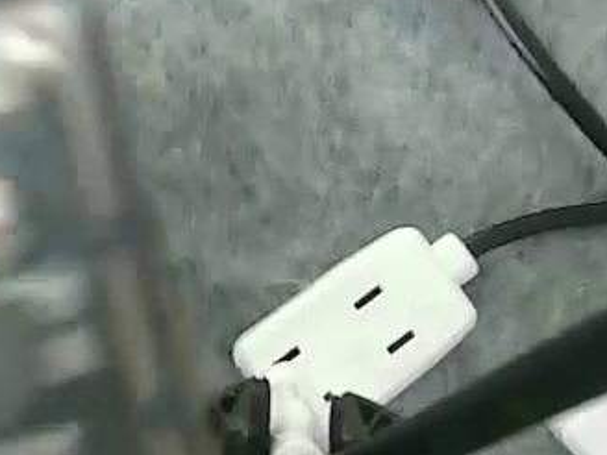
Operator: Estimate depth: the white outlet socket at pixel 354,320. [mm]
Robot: About 180 millimeters.
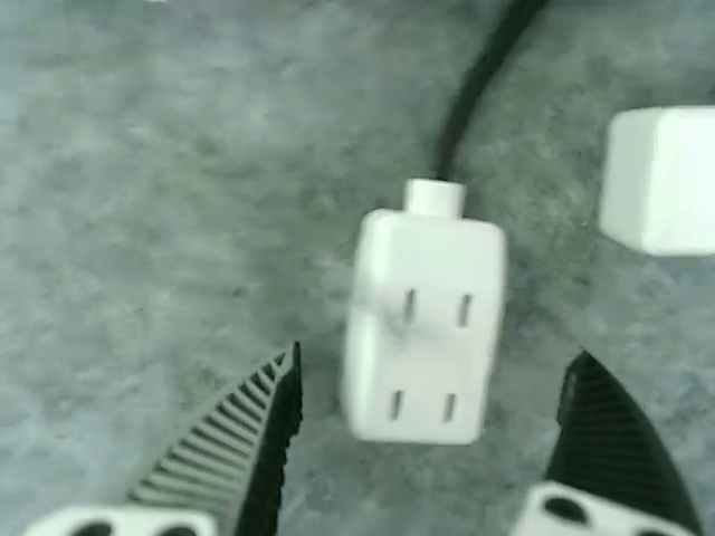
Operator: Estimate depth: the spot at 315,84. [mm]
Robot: About 112 millimeters.
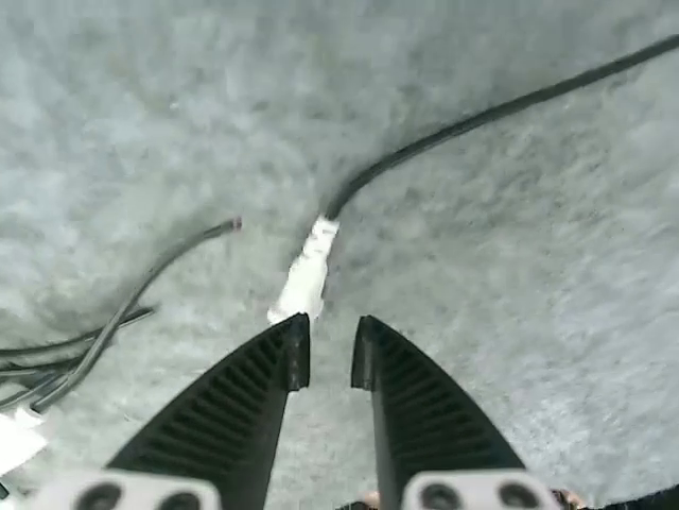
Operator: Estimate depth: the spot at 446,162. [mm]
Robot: About 154 millimeters.
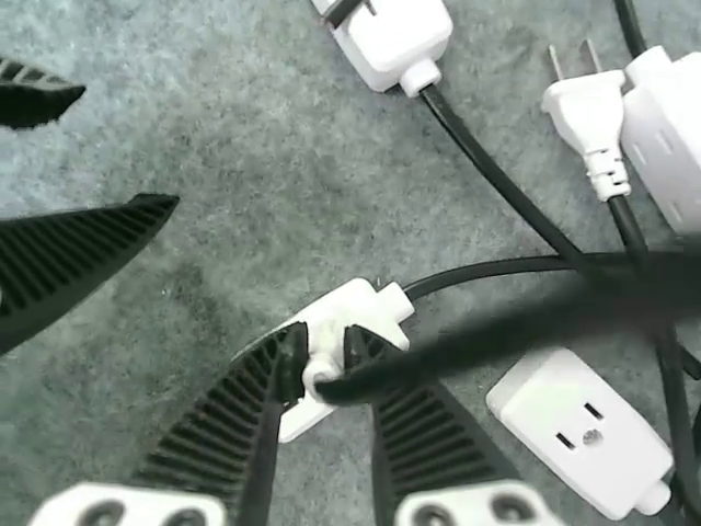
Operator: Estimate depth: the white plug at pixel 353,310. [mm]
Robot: About 139 millimeters.
